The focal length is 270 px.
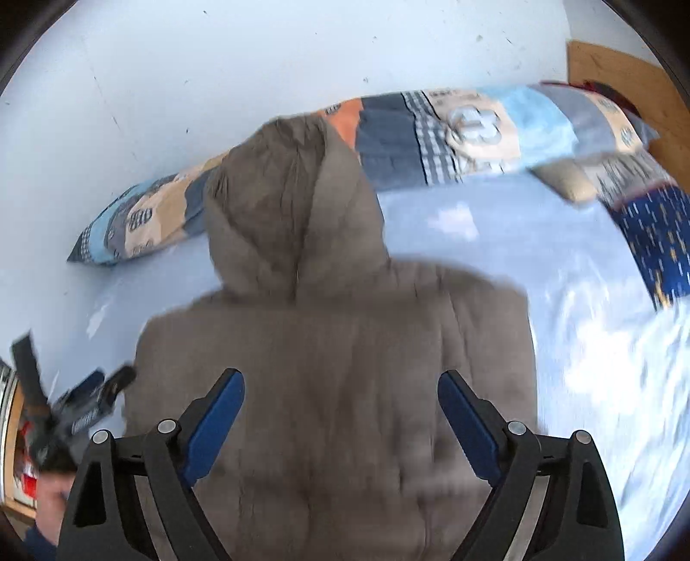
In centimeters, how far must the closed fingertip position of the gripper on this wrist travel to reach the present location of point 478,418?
7.2

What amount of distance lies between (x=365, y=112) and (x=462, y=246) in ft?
1.175

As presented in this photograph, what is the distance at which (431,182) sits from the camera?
1.522ft

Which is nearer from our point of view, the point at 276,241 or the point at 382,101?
the point at 276,241

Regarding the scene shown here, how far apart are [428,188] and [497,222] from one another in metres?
0.160

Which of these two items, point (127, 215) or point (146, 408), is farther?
point (127, 215)

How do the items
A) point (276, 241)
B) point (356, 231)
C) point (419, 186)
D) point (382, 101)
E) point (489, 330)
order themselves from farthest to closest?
point (382, 101)
point (419, 186)
point (276, 241)
point (356, 231)
point (489, 330)

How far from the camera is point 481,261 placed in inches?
13.19

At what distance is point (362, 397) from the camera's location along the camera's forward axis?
7.30 inches

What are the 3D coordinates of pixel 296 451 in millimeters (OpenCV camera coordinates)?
(-34, 117, 178)

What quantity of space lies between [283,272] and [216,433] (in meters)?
0.304

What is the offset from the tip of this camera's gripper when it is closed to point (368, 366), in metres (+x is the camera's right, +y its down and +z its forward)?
(0.021, 0.016, 0.070)

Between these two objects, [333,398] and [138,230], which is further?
[138,230]

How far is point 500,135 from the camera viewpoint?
33.8cm

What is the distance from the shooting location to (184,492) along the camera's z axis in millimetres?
43

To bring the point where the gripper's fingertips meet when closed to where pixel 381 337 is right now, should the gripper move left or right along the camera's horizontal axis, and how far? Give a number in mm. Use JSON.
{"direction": "right", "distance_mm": 32}

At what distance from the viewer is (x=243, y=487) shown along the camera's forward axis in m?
0.191

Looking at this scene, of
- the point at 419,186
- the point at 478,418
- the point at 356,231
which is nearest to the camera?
the point at 478,418

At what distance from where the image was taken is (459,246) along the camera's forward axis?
36.5 centimetres

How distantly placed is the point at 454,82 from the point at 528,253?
0.746m

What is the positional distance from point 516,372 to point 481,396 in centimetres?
4.0

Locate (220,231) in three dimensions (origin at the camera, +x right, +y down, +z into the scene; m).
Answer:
(-0.180, -0.102, 0.364)

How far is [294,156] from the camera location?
37.8 cm

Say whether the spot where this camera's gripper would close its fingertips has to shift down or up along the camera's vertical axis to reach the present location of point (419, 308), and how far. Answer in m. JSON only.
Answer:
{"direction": "up", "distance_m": 0.027}

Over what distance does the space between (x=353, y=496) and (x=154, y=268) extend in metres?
0.722

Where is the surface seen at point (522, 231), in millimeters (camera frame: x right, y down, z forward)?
(295, -109, 346)

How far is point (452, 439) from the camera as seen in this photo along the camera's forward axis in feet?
0.539
